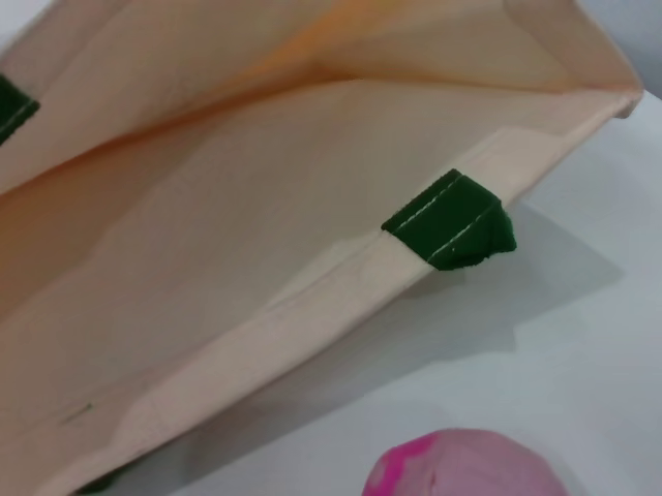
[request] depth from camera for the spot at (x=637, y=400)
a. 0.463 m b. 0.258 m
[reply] b
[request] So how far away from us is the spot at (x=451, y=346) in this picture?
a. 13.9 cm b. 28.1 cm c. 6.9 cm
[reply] b
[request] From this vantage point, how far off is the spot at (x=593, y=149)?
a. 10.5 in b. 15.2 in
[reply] b
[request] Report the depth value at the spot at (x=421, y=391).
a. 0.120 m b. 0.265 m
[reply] b
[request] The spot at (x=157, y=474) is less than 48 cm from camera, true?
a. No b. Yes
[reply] b
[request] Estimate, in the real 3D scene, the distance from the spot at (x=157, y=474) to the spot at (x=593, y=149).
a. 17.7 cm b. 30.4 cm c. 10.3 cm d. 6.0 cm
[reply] b
